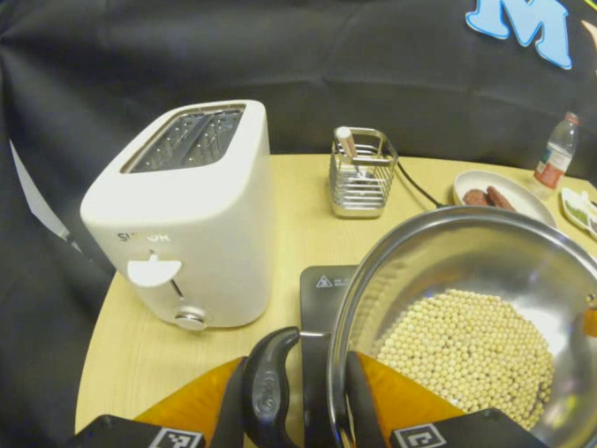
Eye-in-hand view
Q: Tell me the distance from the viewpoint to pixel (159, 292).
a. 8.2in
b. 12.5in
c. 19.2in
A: a
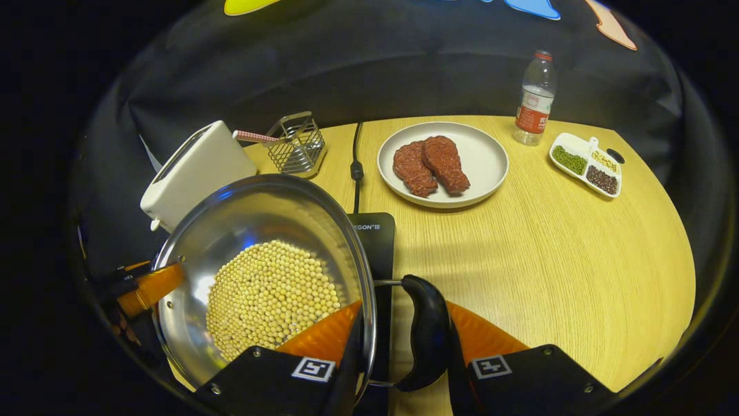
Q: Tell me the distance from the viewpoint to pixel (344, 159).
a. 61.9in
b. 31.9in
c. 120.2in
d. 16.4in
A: d
